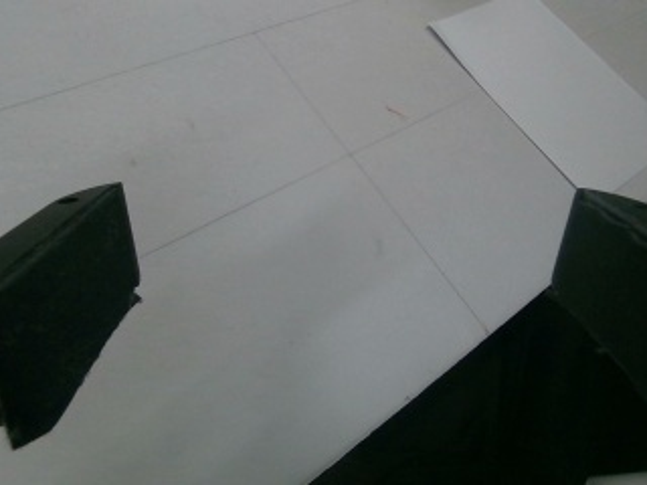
1. What's the depth to the spot at (x=87, y=415)? Tell me briefly.
15.0 centimetres, roughly.
2. In terms of distance from the camera, by what margin does the spot at (x=251, y=178) exceed the spot at (x=310, y=421)? Answer in a sentence.
The spot at (x=251, y=178) sits 3.8 centimetres further back.
3. Which has the larger distance to the camera, the spot at (x=160, y=340) or the spot at (x=508, y=124)? Answer in a sentence.
The spot at (x=508, y=124), it's more distant.
4. Work out how far the spot at (x=87, y=415) is from the spot at (x=455, y=77). Tell me briefly.
Approximately 25.3 centimetres.
5. The spot at (x=455, y=77) or the spot at (x=263, y=378), farther from camera? Answer in a sentence.
It would be the spot at (x=455, y=77).
6. Straight-line distance, the spot at (x=508, y=124) to the spot at (x=160, y=340)? Tell me briefly.
22.0 centimetres
